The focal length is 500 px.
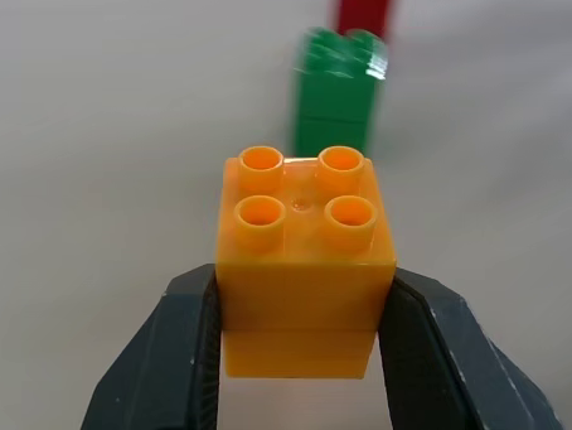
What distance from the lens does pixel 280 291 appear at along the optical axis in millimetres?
91

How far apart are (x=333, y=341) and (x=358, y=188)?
0.031 metres

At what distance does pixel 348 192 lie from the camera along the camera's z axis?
0.099 metres

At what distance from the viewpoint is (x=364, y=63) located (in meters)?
0.192

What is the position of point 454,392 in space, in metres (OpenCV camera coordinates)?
(0.021, 0.023, 0.062)

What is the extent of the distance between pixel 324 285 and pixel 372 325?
0.049ft

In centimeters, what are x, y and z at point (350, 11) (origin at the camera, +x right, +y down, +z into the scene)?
(3.3, -10.3, 26.0)

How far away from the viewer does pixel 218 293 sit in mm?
92

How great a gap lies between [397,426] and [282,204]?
45mm

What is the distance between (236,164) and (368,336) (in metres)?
0.046

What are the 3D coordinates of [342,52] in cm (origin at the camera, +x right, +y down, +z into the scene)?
(2.1, -6.3, 19.7)

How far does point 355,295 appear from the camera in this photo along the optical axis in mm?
92

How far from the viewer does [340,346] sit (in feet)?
0.328

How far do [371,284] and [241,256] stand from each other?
2.4 cm

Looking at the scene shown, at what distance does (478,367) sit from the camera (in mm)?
65

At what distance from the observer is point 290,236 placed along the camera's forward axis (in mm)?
91

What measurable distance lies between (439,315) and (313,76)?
5.39 inches

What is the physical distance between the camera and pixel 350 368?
10.3 centimetres
